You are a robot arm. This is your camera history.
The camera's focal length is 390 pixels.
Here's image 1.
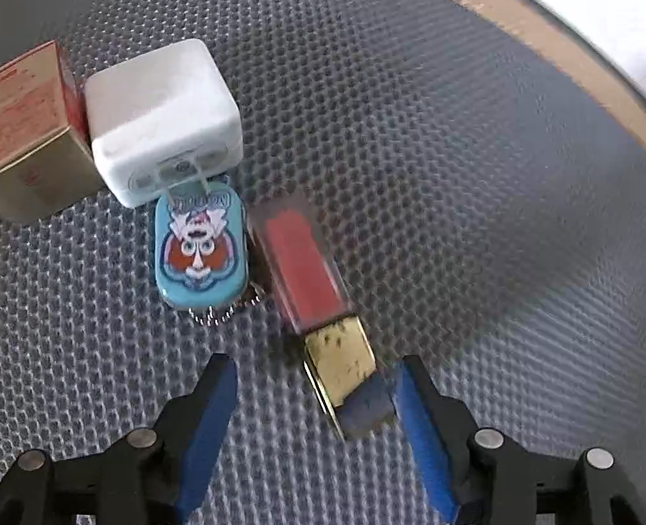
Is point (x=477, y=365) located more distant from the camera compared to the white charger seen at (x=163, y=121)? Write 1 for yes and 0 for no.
1
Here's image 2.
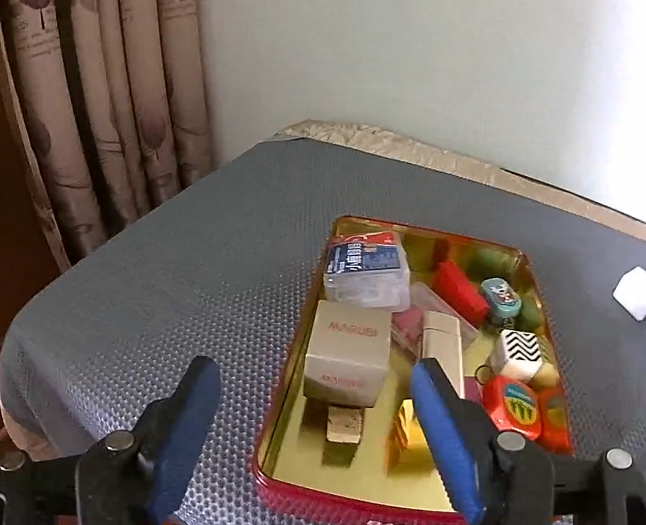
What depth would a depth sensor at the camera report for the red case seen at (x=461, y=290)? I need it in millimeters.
~325 mm.
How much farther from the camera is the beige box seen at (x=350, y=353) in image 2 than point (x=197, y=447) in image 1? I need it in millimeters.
142 mm.
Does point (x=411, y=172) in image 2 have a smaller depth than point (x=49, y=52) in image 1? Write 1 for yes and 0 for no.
0
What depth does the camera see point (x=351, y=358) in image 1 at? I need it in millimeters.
~132 mm.
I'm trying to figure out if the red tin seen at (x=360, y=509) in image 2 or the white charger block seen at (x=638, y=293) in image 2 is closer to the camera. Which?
The red tin.
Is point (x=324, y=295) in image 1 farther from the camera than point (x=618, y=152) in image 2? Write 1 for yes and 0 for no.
0
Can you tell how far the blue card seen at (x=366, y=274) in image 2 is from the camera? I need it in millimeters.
~292 mm.
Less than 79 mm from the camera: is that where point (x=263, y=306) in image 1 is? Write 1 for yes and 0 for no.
0
